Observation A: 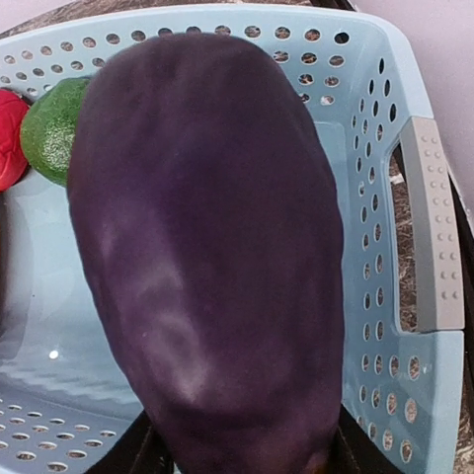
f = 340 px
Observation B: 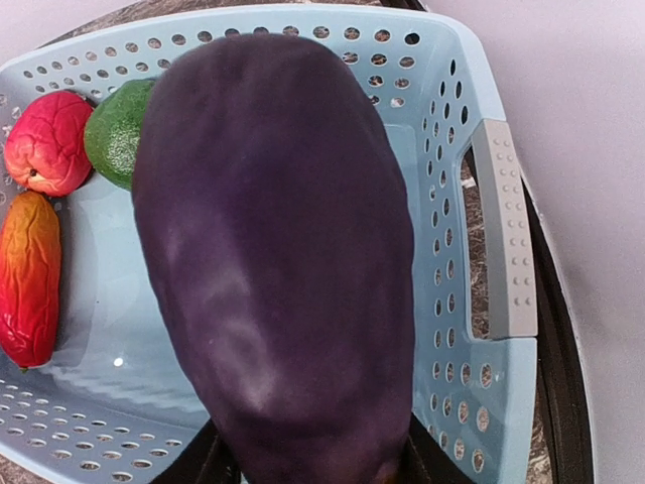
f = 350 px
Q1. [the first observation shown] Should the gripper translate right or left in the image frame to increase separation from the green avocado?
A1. right

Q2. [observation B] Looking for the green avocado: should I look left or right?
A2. left

